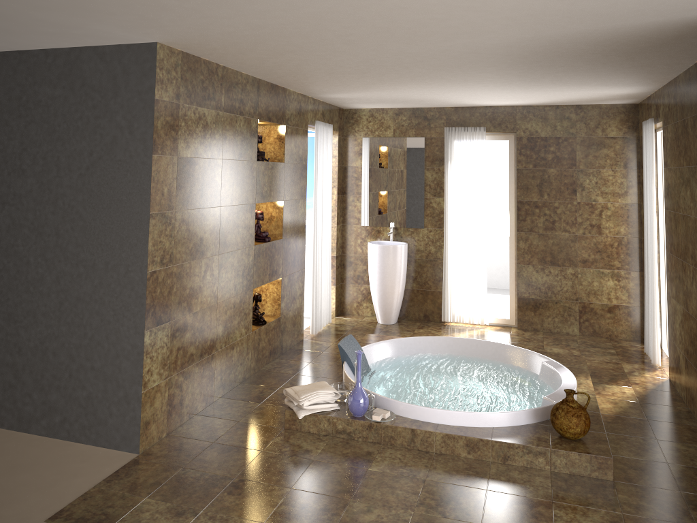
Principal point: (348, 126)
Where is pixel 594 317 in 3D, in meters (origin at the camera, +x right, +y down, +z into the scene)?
(2.63, 2.04, 6.30)

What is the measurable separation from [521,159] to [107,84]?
15.0 ft

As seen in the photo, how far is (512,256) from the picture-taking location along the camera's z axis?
264 inches

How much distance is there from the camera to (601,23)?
122 inches

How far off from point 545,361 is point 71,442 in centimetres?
350

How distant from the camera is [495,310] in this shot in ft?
24.9

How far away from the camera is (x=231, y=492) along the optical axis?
312 cm

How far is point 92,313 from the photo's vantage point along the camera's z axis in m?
3.70

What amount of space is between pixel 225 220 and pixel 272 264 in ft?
3.24

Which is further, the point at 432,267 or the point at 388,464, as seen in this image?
the point at 432,267

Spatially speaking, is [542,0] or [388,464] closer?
[542,0]

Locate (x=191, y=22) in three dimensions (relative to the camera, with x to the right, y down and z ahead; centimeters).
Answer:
(-86, -57, 322)

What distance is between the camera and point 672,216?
484cm

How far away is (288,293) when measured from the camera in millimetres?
5644

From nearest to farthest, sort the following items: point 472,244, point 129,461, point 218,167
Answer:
1. point 129,461
2. point 218,167
3. point 472,244

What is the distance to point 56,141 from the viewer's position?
3889 mm

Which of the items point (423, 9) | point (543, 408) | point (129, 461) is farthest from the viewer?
point (543, 408)

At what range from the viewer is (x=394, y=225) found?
702cm

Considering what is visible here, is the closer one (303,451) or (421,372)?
(303,451)

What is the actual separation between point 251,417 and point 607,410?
8.45 feet

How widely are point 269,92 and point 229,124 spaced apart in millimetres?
802

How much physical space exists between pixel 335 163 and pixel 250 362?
277 centimetres

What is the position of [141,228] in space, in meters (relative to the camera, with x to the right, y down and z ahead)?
(-1.28, 0.63, 3.64)
